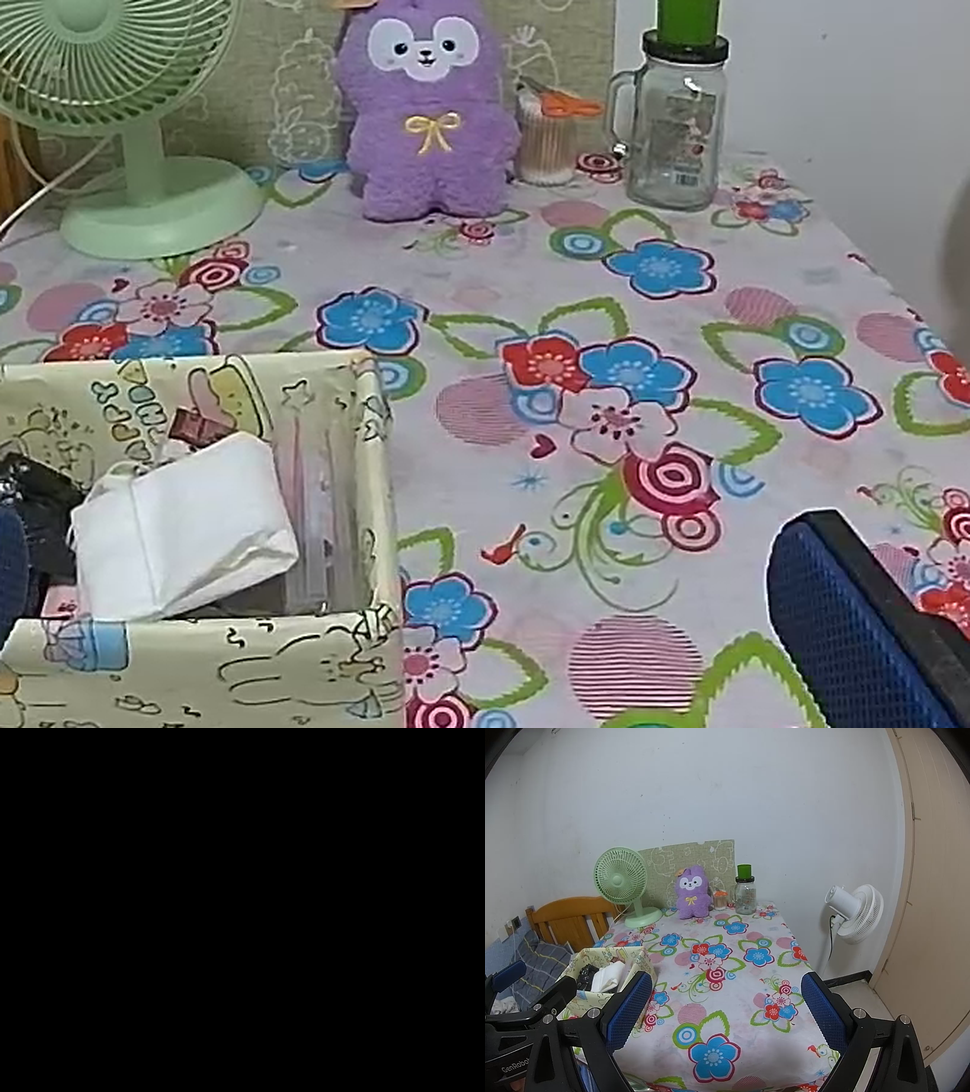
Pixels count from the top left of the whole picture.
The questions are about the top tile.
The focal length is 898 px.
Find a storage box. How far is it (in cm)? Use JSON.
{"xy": [151, 667], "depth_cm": 24.8}
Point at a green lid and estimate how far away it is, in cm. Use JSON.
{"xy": [688, 14], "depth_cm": 66.4}
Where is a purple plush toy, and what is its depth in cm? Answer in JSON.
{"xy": [428, 92], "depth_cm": 70.8}
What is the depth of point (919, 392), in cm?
48.3
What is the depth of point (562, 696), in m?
0.326
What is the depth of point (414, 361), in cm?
54.8
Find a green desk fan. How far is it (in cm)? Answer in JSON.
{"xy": [93, 48], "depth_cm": 56.8}
